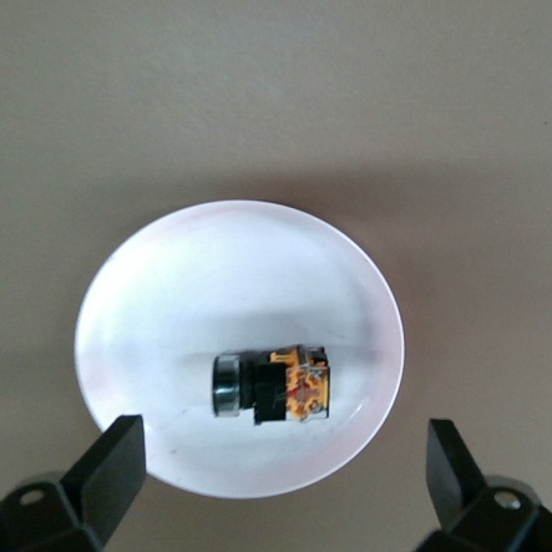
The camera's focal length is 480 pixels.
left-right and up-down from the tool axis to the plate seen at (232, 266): left by 3.9 cm, up by 4.0 cm
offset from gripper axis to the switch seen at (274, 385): left by 1.4 cm, down by 2.4 cm
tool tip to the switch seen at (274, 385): 10.4 cm
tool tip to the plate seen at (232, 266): 13.0 cm
